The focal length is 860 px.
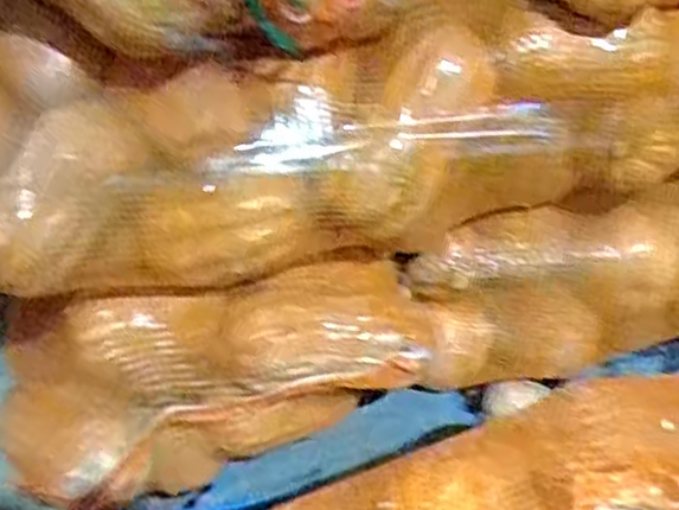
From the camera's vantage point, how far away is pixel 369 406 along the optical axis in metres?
0.959

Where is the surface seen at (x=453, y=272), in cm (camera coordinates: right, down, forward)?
(12.1, 1.8, 91.2)

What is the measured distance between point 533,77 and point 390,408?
15.87 inches

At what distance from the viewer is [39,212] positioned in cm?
71.7

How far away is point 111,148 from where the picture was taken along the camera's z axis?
0.726 m

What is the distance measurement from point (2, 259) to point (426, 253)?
0.419 m

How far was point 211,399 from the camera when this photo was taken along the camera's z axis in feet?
2.794

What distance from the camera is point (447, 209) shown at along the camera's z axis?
91.2 cm

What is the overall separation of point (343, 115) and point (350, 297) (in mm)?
211

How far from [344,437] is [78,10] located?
0.532m

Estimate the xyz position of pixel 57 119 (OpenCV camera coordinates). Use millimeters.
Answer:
(-233, -113, 724)

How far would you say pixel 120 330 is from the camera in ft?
2.679

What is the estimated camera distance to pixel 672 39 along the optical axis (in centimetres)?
77.6

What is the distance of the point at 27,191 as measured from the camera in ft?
2.367

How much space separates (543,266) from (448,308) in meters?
0.112

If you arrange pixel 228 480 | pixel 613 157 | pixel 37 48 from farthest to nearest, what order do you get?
pixel 228 480 → pixel 613 157 → pixel 37 48

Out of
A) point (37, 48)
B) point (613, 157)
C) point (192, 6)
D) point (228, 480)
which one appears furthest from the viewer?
point (228, 480)

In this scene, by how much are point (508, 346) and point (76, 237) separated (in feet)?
1.605

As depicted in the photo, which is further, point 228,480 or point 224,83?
point 228,480

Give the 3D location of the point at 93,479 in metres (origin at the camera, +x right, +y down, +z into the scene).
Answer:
(-0.232, 0.212, 0.833)

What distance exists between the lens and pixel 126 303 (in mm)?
811

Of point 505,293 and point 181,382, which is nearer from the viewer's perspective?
point 181,382

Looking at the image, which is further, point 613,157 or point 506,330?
point 506,330
